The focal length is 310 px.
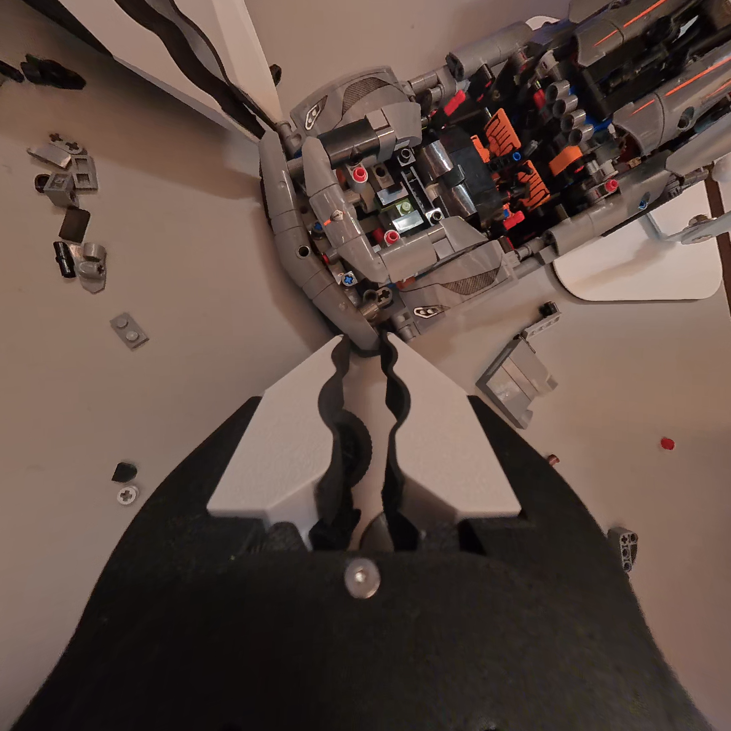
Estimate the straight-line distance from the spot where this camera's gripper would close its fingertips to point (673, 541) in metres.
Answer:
0.260

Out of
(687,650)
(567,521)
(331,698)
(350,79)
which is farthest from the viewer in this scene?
(687,650)

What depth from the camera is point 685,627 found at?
0.676 ft

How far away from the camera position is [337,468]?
73 mm

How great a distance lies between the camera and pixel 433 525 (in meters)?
0.069

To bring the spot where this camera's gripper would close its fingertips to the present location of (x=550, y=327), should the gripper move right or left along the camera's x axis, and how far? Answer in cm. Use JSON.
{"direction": "right", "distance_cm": 12.6}

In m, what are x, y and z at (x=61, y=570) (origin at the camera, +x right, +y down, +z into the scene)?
(-0.131, 0.089, 0.132)

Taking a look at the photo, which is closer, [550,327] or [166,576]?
[166,576]

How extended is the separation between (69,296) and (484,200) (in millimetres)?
203

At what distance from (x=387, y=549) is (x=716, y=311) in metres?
0.322

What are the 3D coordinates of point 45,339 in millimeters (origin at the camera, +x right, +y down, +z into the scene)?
(-147, -12, 141)

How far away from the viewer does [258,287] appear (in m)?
0.167

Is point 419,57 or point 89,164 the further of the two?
point 419,57

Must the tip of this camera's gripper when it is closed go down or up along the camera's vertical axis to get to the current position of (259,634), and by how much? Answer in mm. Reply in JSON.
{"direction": "down", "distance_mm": 53}

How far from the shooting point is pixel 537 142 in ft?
0.538

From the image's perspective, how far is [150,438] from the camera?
5.77 inches

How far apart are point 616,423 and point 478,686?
0.777 feet

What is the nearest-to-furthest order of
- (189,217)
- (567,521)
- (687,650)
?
(567,521), (189,217), (687,650)

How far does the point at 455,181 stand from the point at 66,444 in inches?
8.51

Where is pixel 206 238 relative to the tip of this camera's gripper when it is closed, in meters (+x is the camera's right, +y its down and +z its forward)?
(-0.085, -0.053, 0.011)

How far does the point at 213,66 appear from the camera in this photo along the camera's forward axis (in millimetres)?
161

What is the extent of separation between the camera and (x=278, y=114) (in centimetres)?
14.7

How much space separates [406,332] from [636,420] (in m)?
0.195

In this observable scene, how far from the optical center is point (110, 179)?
6.13 inches

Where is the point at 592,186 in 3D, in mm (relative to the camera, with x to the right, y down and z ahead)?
(118, -93, 160)

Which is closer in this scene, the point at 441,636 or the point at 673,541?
the point at 441,636

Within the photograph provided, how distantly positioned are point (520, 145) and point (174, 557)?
0.224 m
